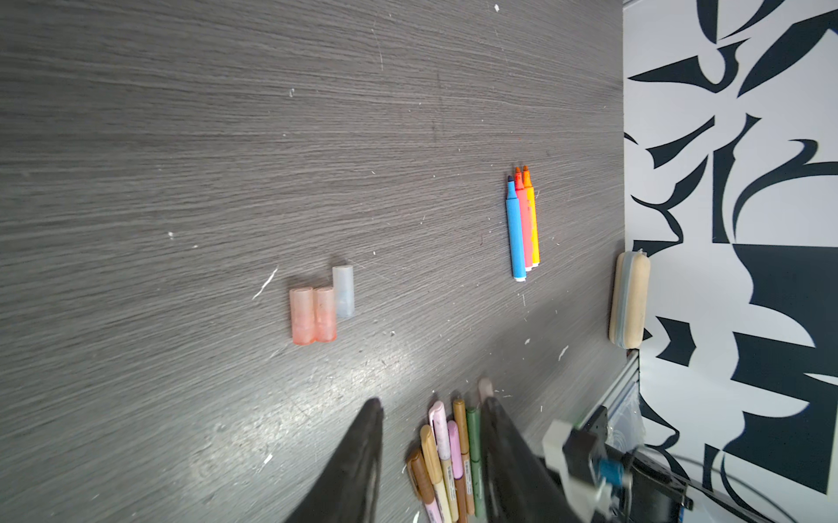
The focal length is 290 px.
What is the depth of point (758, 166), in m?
0.508
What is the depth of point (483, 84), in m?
0.326
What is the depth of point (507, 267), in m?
0.372
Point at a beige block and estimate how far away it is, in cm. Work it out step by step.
Pixel: (627, 299)
Endpoints: (624, 348), (634, 252)
Size in pixels = sqrt((634 - 624)^2 + (348 - 252)^2) = 97 px
Real size ≈ 17.8 cm
Depth = focal length * real size / size in pixels = 290 * 17.8 / 97 = 53.2 cm
